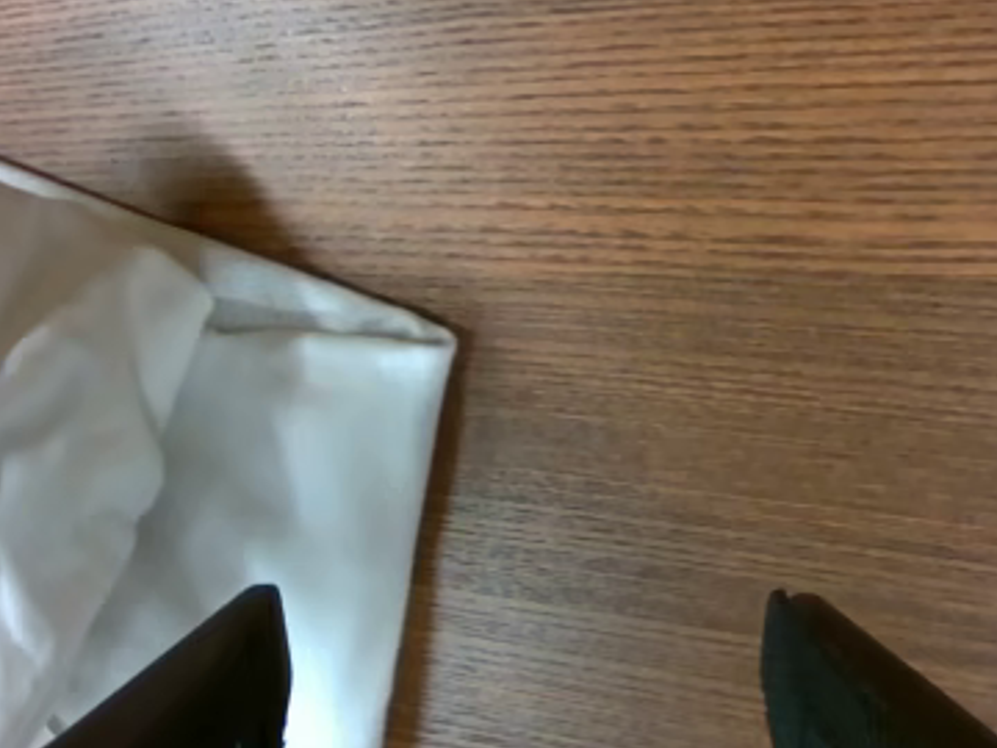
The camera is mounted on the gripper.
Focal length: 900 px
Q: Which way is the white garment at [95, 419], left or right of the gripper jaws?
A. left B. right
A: A
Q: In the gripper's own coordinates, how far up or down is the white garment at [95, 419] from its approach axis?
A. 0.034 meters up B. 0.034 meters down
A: B
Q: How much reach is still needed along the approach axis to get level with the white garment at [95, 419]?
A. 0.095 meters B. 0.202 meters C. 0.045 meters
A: A
